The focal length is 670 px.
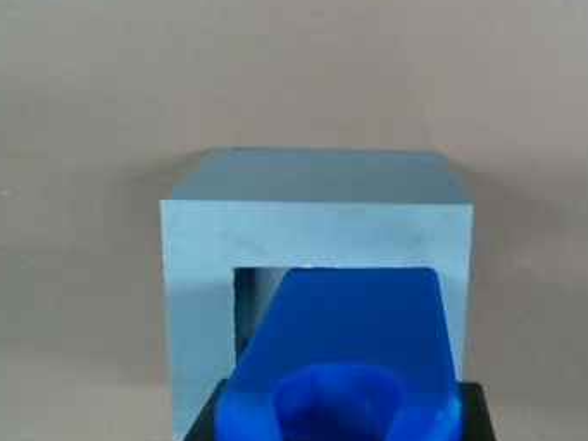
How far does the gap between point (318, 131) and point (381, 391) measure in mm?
147

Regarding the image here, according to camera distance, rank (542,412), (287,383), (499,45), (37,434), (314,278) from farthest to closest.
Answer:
(37,434), (542,412), (499,45), (314,278), (287,383)

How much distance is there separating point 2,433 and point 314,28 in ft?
0.73

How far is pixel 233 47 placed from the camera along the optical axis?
0.26 metres

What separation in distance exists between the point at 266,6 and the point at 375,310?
0.451 feet

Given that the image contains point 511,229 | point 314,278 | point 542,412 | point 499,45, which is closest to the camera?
point 314,278

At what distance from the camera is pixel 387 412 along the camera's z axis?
0.14 metres

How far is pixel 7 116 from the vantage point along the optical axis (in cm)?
27.4

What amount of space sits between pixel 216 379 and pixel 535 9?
0.583ft

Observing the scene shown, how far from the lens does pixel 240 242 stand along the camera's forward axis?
0.651 feet

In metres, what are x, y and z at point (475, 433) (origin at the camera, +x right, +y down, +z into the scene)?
(0.034, 0.040, 0.124)

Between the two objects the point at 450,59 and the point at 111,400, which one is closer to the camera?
the point at 450,59

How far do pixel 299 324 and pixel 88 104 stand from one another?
0.15m

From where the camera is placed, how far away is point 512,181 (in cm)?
26.5

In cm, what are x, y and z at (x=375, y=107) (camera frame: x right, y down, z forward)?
(3.2, -4.5, 26.1)

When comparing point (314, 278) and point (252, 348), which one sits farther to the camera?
point (314, 278)

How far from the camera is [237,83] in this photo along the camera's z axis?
262 millimetres

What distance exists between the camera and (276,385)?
5.35 inches

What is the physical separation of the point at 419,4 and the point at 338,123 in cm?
5.6

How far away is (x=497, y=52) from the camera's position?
0.819 feet

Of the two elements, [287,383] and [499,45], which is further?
[499,45]

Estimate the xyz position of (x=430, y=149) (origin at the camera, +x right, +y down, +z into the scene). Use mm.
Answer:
(55, -29, 264)

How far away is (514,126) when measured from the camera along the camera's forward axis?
25.8 centimetres
